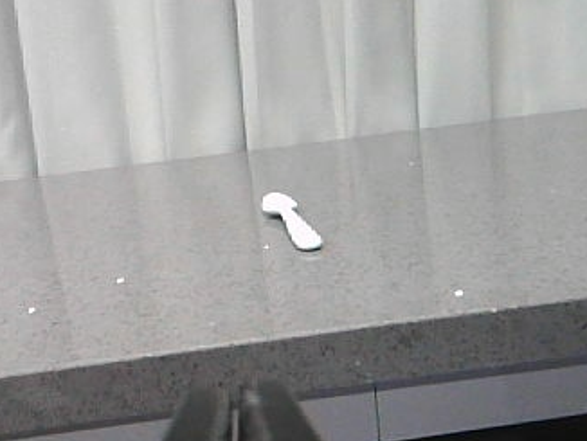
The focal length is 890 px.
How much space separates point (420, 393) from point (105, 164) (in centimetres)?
69.6

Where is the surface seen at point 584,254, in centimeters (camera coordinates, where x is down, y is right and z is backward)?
(2.4, 20.4, -64.5)

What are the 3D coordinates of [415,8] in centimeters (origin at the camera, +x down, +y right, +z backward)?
(-27.4, 15.6, -116.2)

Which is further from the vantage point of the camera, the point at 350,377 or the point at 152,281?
the point at 152,281

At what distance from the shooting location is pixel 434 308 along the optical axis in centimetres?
57.5

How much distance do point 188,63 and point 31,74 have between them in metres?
0.20

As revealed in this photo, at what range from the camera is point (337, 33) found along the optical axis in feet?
3.81

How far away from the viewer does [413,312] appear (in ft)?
1.87

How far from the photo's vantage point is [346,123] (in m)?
1.19

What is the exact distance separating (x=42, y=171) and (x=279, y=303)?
650 millimetres

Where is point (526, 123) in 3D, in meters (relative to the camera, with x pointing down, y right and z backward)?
(-0.122, 0.292, -1.144)

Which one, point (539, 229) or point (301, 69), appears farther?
point (301, 69)

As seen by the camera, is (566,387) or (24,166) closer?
(566,387)

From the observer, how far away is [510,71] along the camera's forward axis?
1211 mm

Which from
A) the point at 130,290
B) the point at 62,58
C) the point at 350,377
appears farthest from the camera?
the point at 62,58

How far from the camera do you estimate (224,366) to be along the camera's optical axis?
0.55 metres

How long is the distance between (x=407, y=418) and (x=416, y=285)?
91mm

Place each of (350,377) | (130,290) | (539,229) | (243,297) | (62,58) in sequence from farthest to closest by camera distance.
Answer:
(62,58) > (539,229) > (130,290) > (243,297) > (350,377)

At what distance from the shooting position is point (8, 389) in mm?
532

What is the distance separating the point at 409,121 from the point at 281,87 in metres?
0.18

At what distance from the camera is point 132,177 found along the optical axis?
1.09m

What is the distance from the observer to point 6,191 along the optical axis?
1079 mm

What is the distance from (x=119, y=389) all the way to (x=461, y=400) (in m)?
0.22
